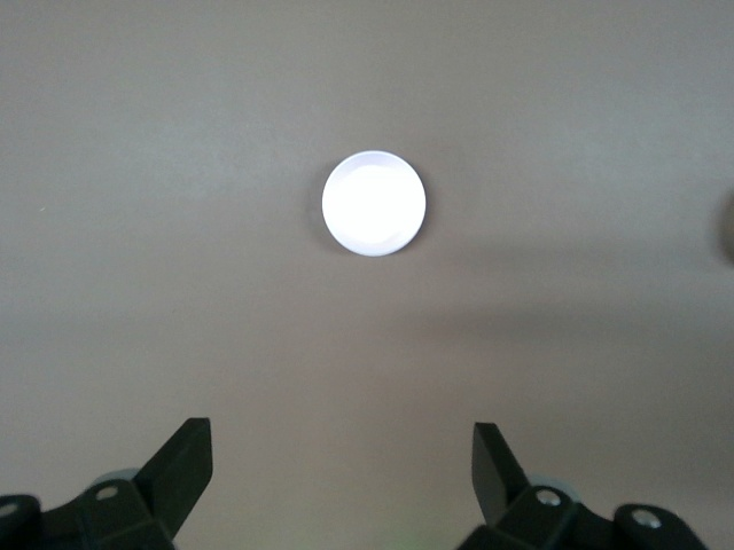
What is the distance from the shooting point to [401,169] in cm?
51.8

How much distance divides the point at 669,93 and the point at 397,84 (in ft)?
1.073

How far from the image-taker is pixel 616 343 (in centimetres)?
57.8

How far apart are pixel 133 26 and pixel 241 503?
0.629 meters

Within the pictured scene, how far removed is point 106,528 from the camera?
94 mm

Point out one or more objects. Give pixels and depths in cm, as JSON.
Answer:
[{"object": "white bowl", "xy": [373, 203], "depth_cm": 53.3}]

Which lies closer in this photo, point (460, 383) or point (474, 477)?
point (474, 477)

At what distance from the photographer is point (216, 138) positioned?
0.541 m

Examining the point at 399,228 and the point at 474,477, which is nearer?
the point at 474,477

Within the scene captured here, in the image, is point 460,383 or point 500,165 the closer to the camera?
point 500,165

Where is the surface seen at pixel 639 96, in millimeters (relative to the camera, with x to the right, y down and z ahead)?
(324, -221, 530)

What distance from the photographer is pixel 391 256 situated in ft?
1.852

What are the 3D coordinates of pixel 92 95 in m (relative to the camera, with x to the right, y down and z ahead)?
(-0.337, -0.223, 0.533)

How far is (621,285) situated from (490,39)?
0.346 meters

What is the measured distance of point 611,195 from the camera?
549 mm

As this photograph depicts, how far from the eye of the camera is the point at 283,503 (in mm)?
617

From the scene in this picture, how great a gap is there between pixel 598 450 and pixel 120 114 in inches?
29.72

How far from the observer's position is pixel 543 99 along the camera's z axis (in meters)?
0.532
